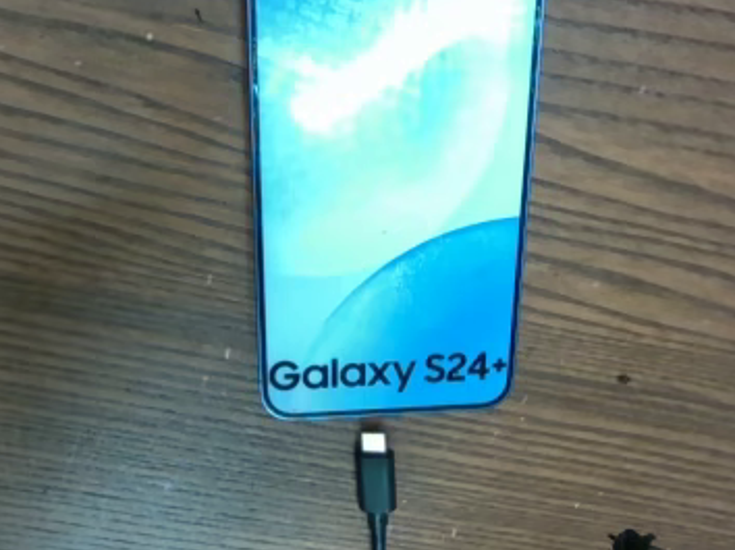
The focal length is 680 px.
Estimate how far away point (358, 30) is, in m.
0.170
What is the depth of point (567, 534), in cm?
23.1
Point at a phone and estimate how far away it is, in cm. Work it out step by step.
Position in the image: (393, 42)
Edges: (256, 189), (528, 189)
Apparent size = 528 - 256 = 272 px
Physical size ≈ 7.5 cm
Distance from the camera = focal length · physical size / apparent size = 680 · 7.5 / 272 = 18.8 cm
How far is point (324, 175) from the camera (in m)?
0.180
